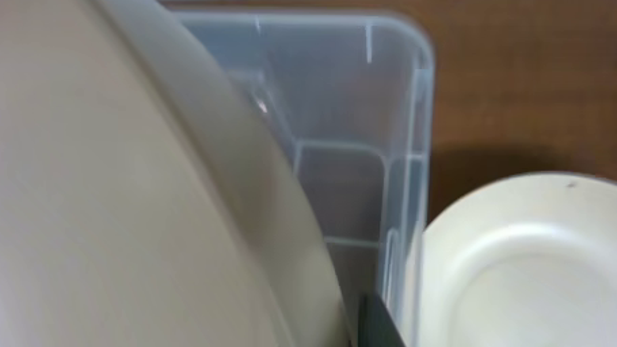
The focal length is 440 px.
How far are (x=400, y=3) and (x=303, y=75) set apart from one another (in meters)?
0.170

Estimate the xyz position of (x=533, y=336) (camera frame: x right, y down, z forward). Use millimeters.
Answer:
(145, 105, 278)

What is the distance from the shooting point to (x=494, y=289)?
0.954ft

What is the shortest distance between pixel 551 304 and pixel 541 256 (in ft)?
0.101

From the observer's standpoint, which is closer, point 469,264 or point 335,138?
point 469,264

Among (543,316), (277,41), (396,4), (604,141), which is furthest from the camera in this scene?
(396,4)

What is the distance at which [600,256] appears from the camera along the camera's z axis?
0.286 meters

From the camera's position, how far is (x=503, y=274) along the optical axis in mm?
293

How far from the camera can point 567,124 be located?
31.9 cm

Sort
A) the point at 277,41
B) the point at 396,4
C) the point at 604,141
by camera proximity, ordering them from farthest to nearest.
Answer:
1. the point at 396,4
2. the point at 604,141
3. the point at 277,41

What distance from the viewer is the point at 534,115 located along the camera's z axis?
1.065 ft

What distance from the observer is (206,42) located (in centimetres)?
24.0

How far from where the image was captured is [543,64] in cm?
33.7

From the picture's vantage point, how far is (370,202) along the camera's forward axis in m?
0.320

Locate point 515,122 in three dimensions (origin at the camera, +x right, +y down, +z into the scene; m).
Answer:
(0.158, -0.039, 0.325)

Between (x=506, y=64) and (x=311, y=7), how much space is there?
17.4 centimetres

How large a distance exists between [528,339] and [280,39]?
0.241 m

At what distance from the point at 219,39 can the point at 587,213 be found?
254 mm

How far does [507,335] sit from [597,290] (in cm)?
6.7

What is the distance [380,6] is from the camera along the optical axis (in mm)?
378

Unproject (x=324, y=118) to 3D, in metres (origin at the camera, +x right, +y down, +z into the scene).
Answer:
(0.012, -0.038, 0.306)

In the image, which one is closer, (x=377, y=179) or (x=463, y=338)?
(x=463, y=338)

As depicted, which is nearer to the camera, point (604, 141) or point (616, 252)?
point (616, 252)
